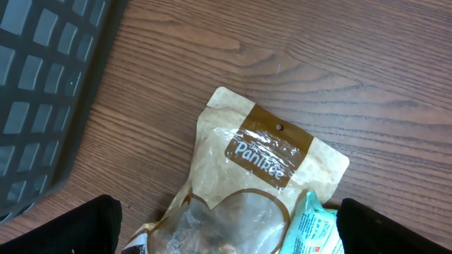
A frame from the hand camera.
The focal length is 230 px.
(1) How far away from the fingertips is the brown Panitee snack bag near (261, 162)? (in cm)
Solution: 13.4cm
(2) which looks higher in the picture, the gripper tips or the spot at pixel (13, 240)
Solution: the gripper tips
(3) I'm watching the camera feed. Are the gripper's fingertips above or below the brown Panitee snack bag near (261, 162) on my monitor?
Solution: below
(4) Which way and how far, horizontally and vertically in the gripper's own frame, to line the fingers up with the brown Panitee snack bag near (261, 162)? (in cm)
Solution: 3.5cm right; 5.7cm down
